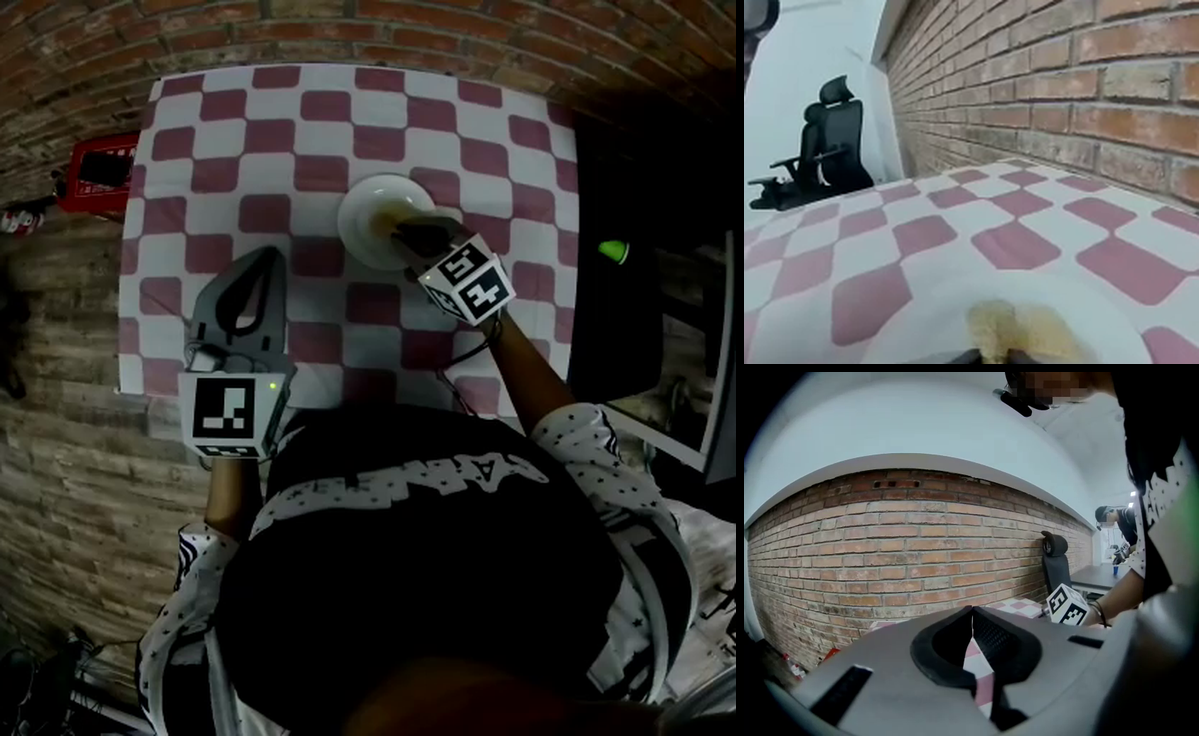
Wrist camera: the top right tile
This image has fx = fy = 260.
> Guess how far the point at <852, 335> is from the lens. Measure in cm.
15.2 cm, roughly.
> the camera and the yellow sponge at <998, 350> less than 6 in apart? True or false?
true
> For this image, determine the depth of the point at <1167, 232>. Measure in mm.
Estimated at 224 mm.
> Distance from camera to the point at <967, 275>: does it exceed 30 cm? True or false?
false
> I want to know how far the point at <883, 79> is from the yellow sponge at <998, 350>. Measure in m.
I'd say 2.850 m.
